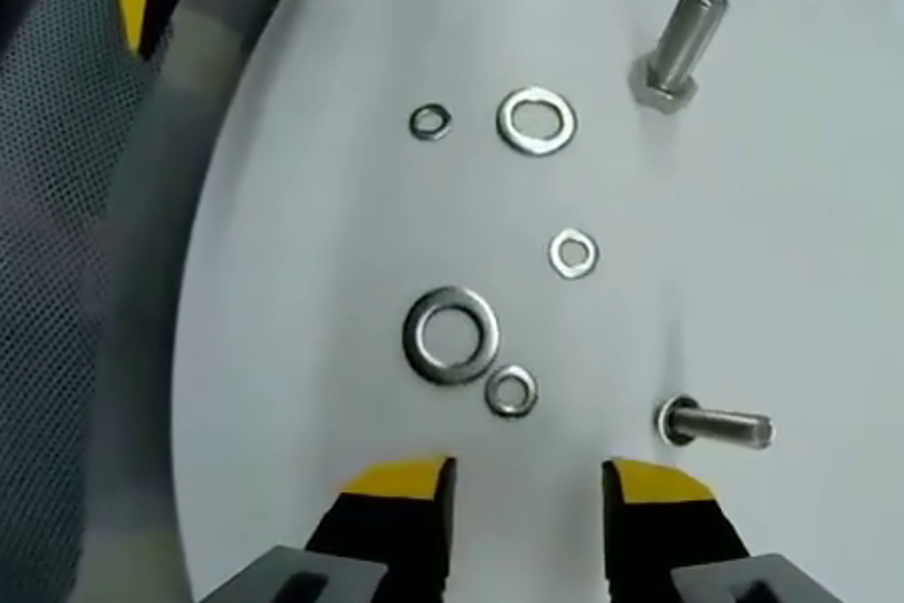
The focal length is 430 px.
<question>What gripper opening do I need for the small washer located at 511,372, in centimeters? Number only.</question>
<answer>1.9</answer>
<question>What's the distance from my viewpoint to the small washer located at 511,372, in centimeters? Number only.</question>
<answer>15.1</answer>
